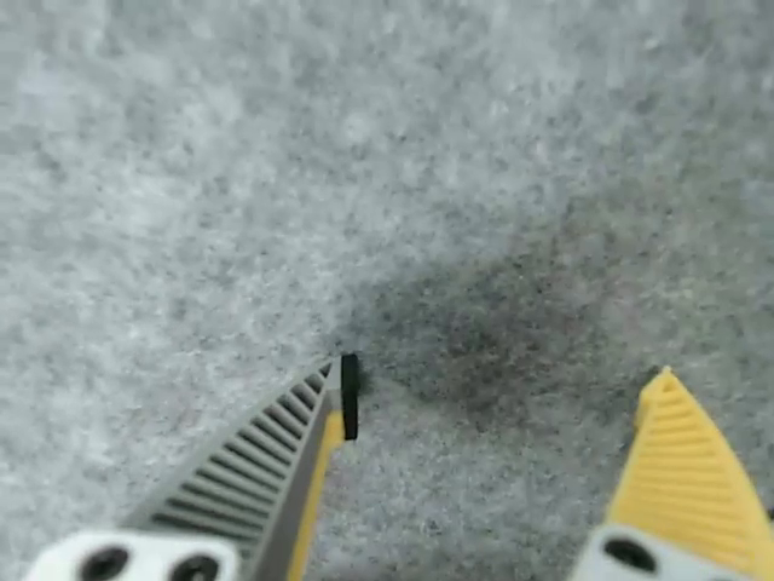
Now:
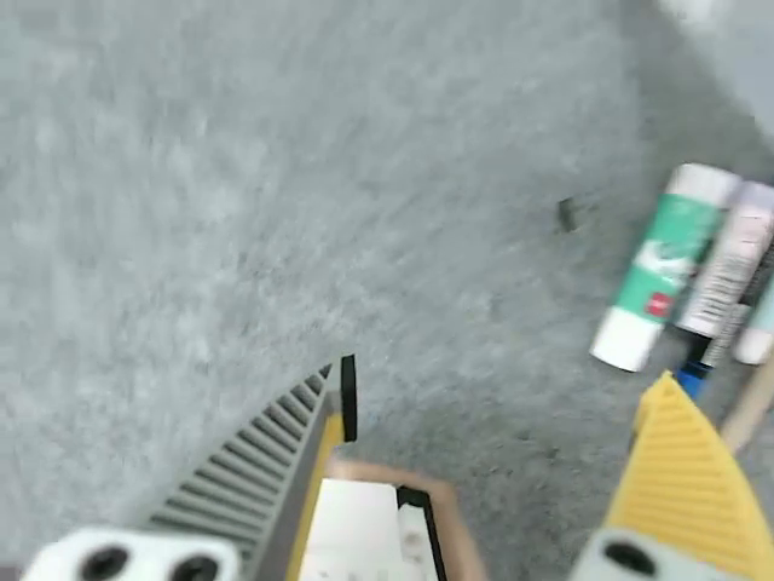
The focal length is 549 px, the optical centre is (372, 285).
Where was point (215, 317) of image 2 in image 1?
[121, 399]
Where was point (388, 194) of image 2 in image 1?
[494, 236]
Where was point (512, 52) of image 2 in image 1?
out of view
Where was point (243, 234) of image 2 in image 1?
[184, 267]
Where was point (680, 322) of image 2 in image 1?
out of view
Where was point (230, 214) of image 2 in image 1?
[158, 226]
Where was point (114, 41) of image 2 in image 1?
out of view
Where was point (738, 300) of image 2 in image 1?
out of view
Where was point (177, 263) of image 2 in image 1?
[45, 299]
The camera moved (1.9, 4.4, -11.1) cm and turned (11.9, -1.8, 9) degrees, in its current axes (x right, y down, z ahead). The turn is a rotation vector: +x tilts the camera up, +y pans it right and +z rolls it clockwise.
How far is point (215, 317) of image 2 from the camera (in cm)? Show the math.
Match in image 1: (121, 399)
Lens distortion: small
Corrected for the turn = (121, 399) rotated by (-11.9, 1.8, -9) degrees = (155, 562)
Shift in y = 562 - 317 = 245 px
Pixels from centre = 562 - 285 = 277 px
Depth = (focal length * move down - pixels from centre * move ahead) / shift = (549 * 4.4 - 277 * (-11.1)) / 245 = (2415.6 - (-3074.7)) / 245 = 5490.3 / 245 = 22.4 cm
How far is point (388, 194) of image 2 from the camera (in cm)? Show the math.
Match in image 1: (494, 236)
Lens distortion: small
Corrected for the turn = (494, 236) rotated by (-11.9, 1.8, -9) degrees = (512, 330)
Shift in y = 330 - 194 = 136 px
Pixels from centre = 330 - 285 = 45 px
Depth = (focal length * move down - pixels from centre * move ahead) / shift = (549 * 4.4 - 45 * (-11.1)) / 136 = (2415.6 - (-499.5)) / 136 = 2915.1 / 136 = 21.4 cm
